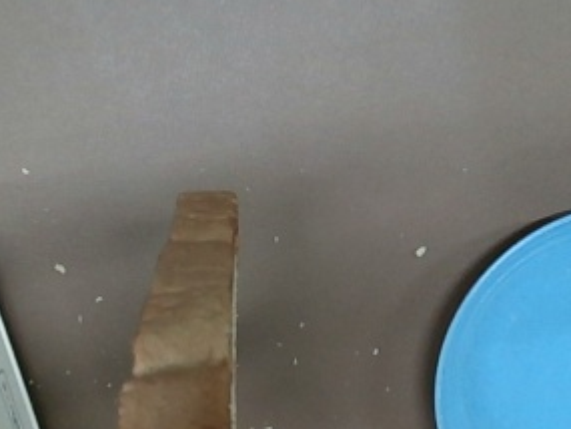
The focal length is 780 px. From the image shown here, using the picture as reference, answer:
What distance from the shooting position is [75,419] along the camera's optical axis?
0.426m

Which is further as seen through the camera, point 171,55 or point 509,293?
point 509,293

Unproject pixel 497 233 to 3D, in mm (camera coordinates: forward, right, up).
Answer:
(436, 116, -11)

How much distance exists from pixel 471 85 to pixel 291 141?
0.325 feet

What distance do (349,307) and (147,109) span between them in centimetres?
15.4

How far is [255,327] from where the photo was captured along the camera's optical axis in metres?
0.430

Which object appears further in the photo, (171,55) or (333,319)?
(333,319)

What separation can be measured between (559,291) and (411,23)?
0.167 metres

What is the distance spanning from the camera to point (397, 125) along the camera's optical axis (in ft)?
1.383

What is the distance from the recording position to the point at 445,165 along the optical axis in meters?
0.427

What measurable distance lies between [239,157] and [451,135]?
11.4cm

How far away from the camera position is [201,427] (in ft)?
0.410

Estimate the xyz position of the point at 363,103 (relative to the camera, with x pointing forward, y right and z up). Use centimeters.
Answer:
(41.8, 4.0, 5.8)

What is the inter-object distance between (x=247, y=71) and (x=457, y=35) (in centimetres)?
11.1

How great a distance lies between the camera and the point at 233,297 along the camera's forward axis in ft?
0.535

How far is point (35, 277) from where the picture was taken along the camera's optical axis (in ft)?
1.354

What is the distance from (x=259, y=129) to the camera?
415mm

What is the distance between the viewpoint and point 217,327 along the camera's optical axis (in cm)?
15.0

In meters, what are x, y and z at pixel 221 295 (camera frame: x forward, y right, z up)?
(0.163, -0.014, -0.017)

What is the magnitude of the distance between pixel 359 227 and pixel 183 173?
0.327ft

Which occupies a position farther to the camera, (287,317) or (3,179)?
(287,317)
